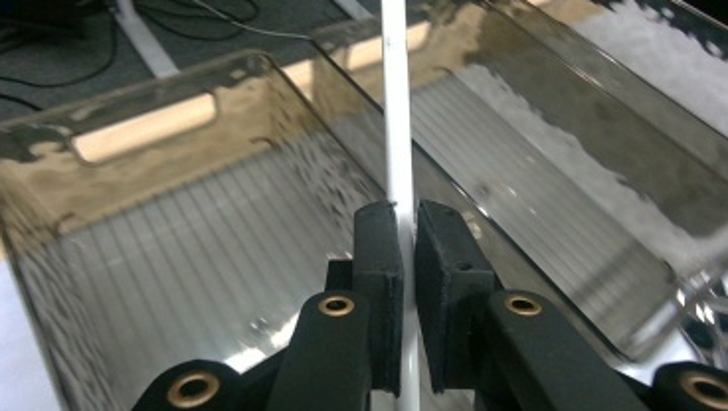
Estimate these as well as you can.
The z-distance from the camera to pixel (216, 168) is 300 mm.
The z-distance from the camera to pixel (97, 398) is 180 mm.
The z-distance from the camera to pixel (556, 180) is 340 mm.
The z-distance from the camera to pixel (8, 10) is 1178 mm.
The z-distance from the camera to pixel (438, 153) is 339 mm.
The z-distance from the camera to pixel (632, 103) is 316 mm.
